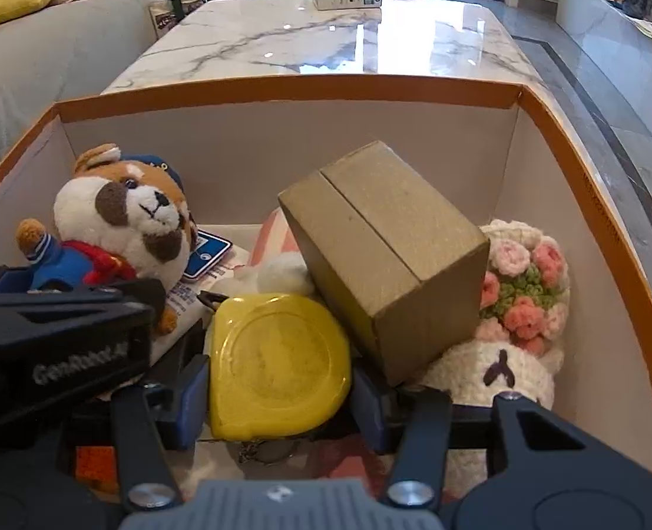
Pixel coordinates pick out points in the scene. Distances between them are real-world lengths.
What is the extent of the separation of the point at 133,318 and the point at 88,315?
0.014 metres

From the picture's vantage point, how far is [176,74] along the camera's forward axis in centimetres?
51.2

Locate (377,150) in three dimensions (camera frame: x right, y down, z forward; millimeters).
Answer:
(17, -36, 136)

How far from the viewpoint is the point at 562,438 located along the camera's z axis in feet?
0.236

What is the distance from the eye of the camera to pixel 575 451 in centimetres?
6.3

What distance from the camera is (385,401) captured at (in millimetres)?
103

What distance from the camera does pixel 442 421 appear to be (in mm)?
83

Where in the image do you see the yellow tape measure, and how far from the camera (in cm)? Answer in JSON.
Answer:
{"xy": [278, 364], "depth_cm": 13.1}

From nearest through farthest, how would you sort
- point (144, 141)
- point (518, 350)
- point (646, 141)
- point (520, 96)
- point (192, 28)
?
point (518, 350) < point (520, 96) < point (144, 141) < point (192, 28) < point (646, 141)

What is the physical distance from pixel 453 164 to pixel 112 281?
205mm

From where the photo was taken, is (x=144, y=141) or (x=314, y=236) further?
(x=144, y=141)

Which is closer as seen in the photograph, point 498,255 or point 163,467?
point 163,467

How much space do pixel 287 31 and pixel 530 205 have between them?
0.522m

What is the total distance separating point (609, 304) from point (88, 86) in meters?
1.172

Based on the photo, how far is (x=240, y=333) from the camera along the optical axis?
0.442ft

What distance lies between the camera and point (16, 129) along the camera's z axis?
2.406ft

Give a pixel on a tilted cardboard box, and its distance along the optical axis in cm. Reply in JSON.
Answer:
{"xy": [384, 254], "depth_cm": 11.7}

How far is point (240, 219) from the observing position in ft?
0.996

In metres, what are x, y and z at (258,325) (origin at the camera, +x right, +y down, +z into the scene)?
(-0.021, 0.019, 0.137)
